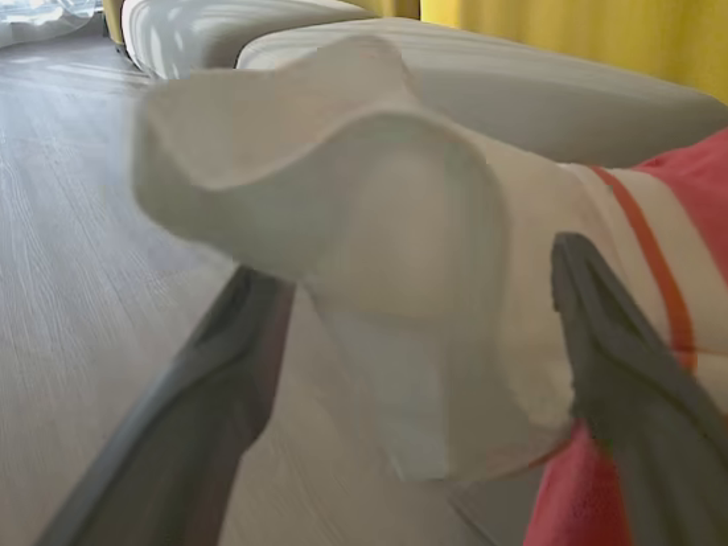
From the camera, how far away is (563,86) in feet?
3.53

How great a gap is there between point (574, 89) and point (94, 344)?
36.57 inches

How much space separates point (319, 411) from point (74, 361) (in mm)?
439

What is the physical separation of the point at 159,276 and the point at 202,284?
0.10 m

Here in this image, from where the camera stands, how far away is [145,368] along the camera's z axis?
1113 millimetres

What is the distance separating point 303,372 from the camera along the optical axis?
1056mm

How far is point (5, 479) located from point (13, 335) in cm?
35.0

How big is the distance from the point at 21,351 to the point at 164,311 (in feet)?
0.76

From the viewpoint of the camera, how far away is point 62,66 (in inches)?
112.14

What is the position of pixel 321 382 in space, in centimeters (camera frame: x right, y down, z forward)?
(-6.3, 16.5, 104.2)

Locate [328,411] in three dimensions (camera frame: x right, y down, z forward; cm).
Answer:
(-5.0, 19.8, 98.9)

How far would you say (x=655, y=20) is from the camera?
1.14m

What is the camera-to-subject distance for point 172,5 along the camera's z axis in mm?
2108

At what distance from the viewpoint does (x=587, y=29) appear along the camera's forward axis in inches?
50.74

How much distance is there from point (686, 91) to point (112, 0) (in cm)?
238.5

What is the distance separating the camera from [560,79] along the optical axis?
110.5cm

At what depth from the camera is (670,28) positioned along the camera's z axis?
112.3 centimetres

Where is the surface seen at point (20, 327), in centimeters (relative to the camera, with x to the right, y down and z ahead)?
(-60.5, 9.0, 123.7)
